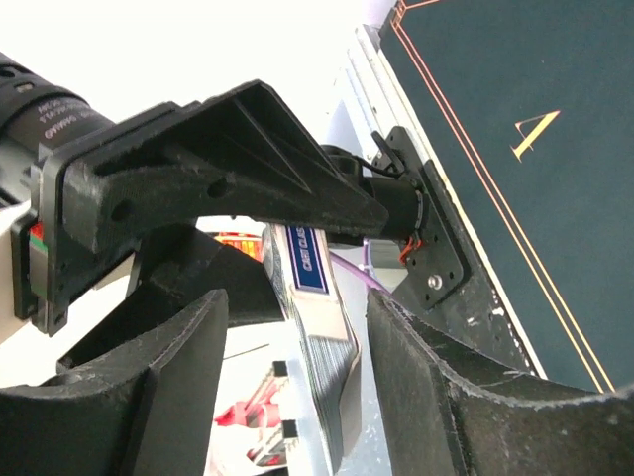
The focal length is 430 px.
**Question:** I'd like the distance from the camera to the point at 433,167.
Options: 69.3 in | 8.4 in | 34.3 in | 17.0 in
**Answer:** 17.0 in

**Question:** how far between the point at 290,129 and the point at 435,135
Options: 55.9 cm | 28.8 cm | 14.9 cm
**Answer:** 28.8 cm

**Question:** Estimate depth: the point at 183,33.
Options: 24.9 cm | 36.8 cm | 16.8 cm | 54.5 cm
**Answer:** 54.5 cm

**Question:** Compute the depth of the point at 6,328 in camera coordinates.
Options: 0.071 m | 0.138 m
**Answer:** 0.138 m

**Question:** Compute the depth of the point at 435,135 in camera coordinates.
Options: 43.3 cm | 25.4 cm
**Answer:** 43.3 cm

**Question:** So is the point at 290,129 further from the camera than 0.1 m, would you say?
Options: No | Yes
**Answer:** Yes

